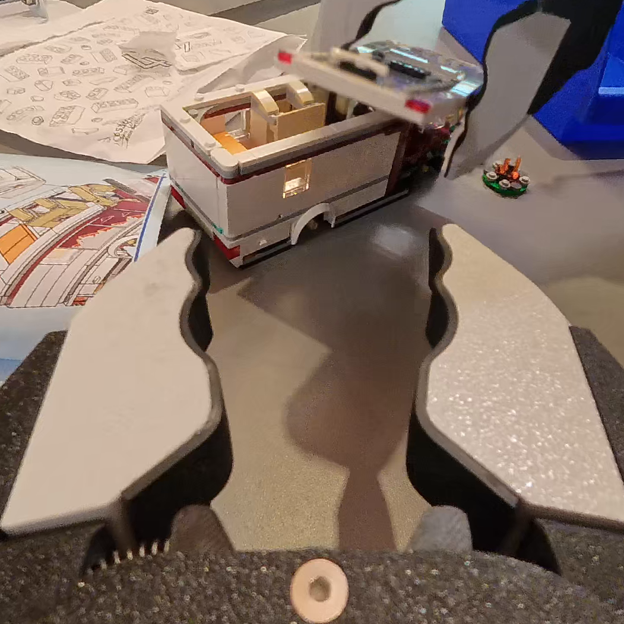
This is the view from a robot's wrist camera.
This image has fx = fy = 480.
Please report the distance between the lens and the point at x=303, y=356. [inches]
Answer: I'd say 8.9 in.
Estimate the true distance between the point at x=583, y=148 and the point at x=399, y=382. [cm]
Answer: The distance is about 29.5 cm.
